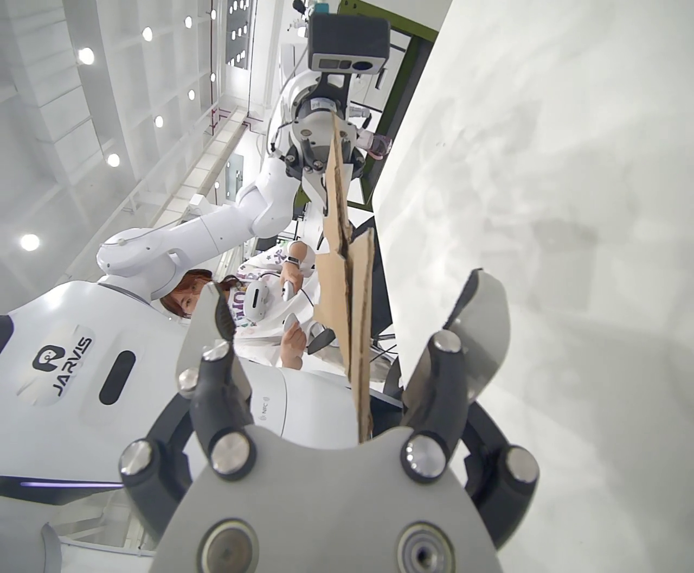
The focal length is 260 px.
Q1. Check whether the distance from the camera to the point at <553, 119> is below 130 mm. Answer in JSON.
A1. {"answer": false}

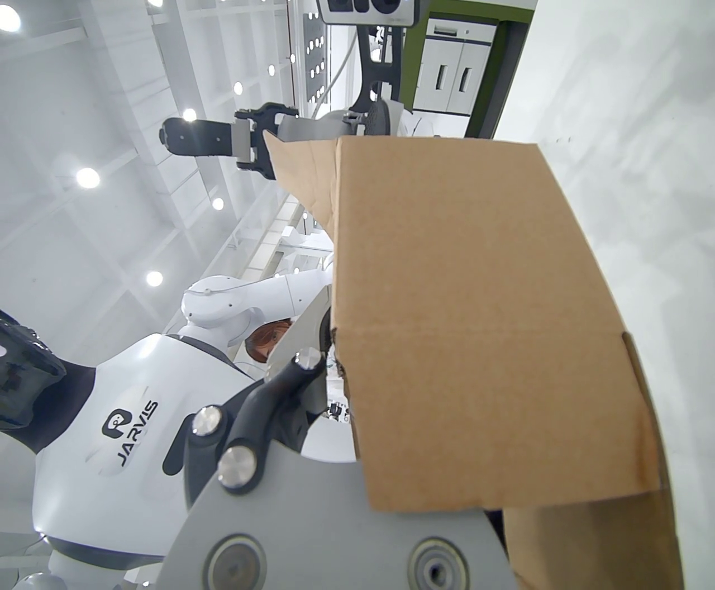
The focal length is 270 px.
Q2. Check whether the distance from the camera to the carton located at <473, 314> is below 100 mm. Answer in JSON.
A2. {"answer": true}

